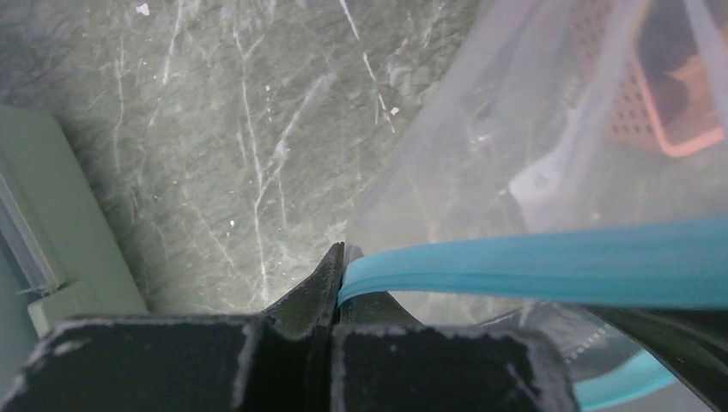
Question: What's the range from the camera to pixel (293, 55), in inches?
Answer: 14.2

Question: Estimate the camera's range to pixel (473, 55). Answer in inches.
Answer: 14.3

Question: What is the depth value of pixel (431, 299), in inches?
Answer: 16.3

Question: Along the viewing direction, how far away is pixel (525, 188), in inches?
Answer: 14.9

